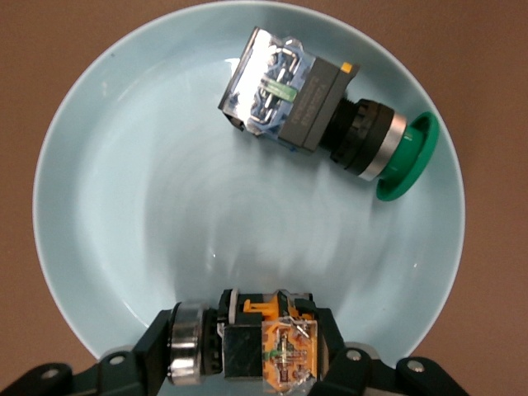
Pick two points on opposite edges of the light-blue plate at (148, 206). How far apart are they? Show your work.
Actual span: about 17.8 cm
Edges: (35, 175), (463, 186)
Apparent span = sqrt((463 - 35)^2 + (186 - 175)^2) = 428 px
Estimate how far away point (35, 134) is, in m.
0.152
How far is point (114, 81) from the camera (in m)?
0.135
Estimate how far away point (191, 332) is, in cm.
13.0
